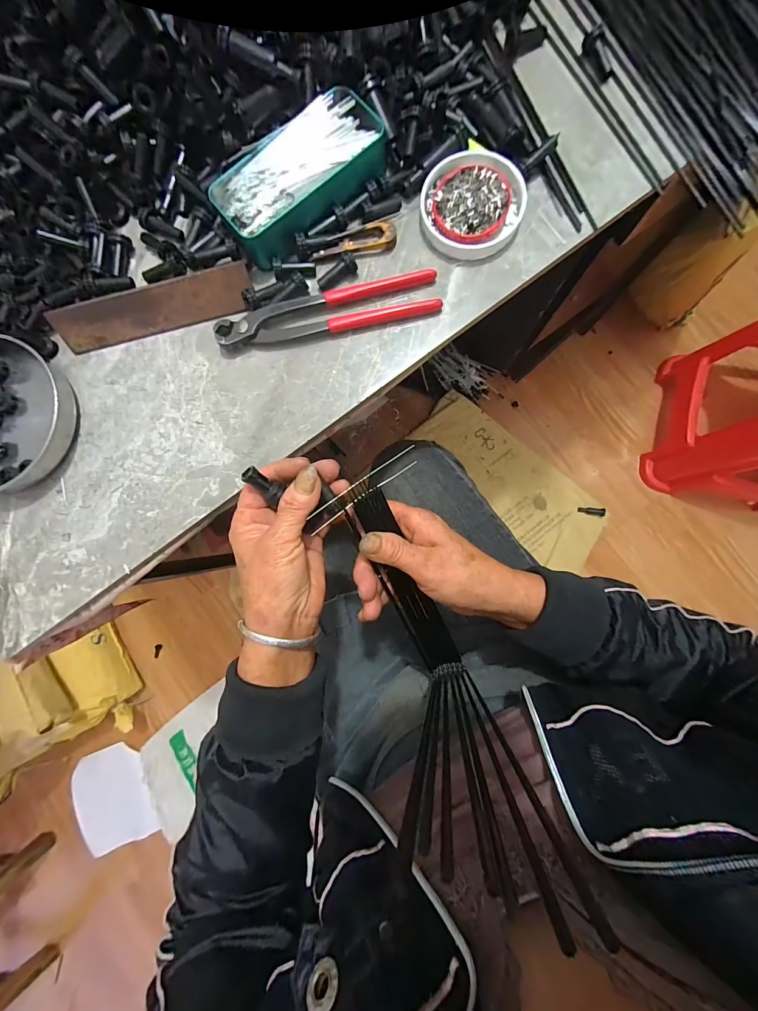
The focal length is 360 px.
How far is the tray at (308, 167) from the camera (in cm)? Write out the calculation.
Edge pixels: (234, 238), (381, 117)
Actual size ≈ 16.3 cm
Apparent size = √((381 - 234)² + (238 - 117)²) = 190 px
Depth = focal length × actual size / apparent size = 360 × 16.3 / 190 = 30.9 cm
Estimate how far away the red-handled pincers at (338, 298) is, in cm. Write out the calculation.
Edge pixels: (213, 334), (434, 283)
Actual size ≈ 20.2 cm
Apparent size = √((434 - 213)² + (334 - 283)²) = 227 px
Depth = focal length × actual size / apparent size = 360 × 20.2 / 227 = 32.0 cm
